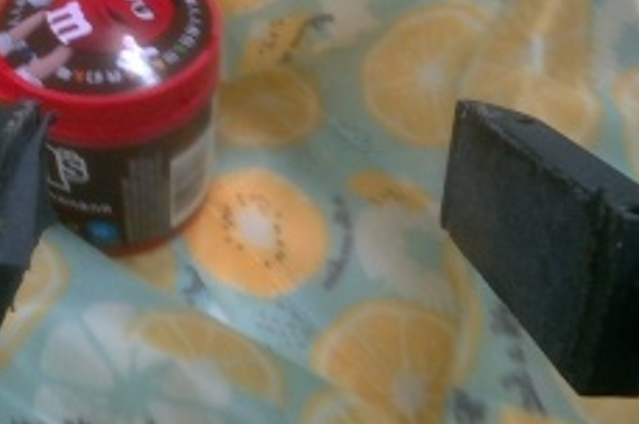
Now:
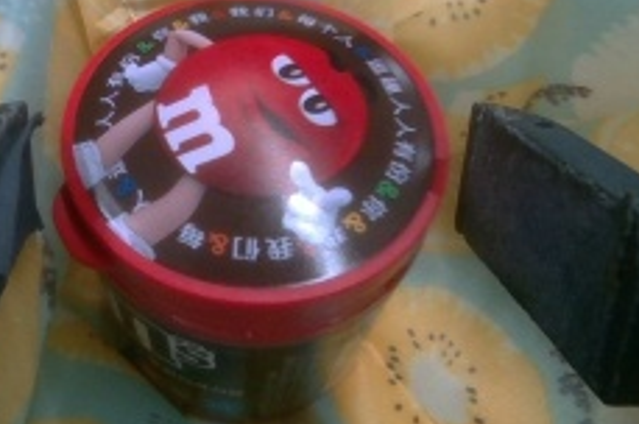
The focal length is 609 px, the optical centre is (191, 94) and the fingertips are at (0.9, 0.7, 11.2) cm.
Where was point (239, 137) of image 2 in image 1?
[94, 25]
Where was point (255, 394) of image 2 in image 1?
[119, 210]
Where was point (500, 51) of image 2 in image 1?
out of view
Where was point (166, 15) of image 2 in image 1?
out of view
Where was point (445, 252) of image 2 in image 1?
[264, 145]
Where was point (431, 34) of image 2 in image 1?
out of view
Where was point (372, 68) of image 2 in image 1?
out of view
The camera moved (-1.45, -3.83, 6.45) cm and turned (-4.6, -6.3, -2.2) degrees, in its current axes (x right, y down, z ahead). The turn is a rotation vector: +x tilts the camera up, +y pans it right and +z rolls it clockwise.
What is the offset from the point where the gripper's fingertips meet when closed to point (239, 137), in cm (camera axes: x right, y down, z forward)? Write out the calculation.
Match in image 1: (94, 25)
Lens distortion: small
With the camera's turn undone = (94, 25) rotated by (4.6, 6.3, 2.2) degrees = (165, -26)
Shift in y = -26 - 137 = -163 px
Pixels from centre = -26 - 94 = -120 px
Depth = (focal length * move down - pixels from centre * move ahead) / shift = (609 * (-3.83) - (-120) * 6.45) / (-163) = (-2332.47 - (-774)) / (-163) = -1558.47 / (-163) = 9.6 cm
Right of the camera = (x - centre x) * depth / focal length = (239 - 191) * 9.6 / 609 = 0.8 cm
Down from the camera = (y - centre y) * depth / focal length = (137 - 94) * 9.6 / 609 = 0.7 cm
From the fingertips = (right, down, depth) - fingertips = (0.8, 0.7, 9.6) - (0.9, 0.7, 11.2) = (-0.1, 0.0, -1.6) cm
If I closed now, would that point be between the fingertips? yes
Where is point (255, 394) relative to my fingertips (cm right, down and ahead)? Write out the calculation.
Match in image 1: (119, 210)
Lens distortion: small
With the camera's turn undone = (119, 210) rotated by (4.6, 6.3, 2.2) degrees = (183, 158)
Shift in y = 158 - 394 = -236 px
Pixels from centre = 158 - 94 = 64 px
Depth = (focal length * move down - pixels from centre * move ahead) / shift = (609 * (-3.83) - 64 * 6.45) / (-236) = (-2332.47 - 412.8) / (-236) = -2745.27 / (-236) = 11.6 cm
Right of the camera = (x - centre x) * depth / focal length = (255 - 191) * 11.6 / 609 = 1.2 cm
Down from the camera = (y - centre y) * depth / focal length = (394 - 94) * 11.6 / 609 = 5.7 cm
From the fingertips = (right, down, depth) - fingertips = (1.2, 5.7, 11.6) - (0.9, 0.7, 11.2) = (0.3, 5.0, 0.4) cm
If I closed now, would that point be between the fingertips? no
